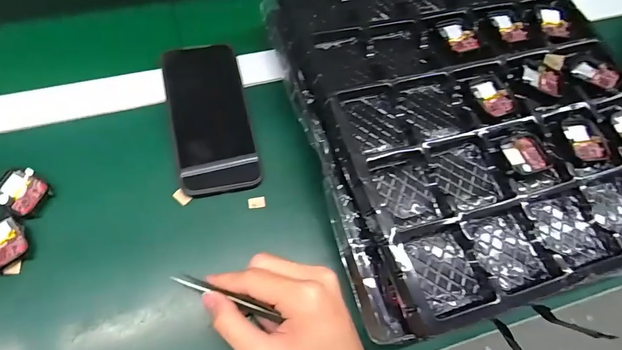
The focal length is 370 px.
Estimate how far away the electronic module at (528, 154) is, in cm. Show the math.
Edges: (513, 136), (535, 173)
Physical size: about 3.8 cm
Size in the image = sqrt((535 - 513)^2 + (173 - 136)^2) = 43 px
Distance = focal length * physical size / size in the image = 370 * 3.8 / 43 = 32.7 cm
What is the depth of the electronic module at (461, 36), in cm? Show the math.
Edges: (438, 33), (476, 33)
Physical size: about 3.6 cm
Size in the image = 476 - 438 = 38 px
Distance = focal length * physical size / size in the image = 370 * 3.6 / 38 = 35.1 cm
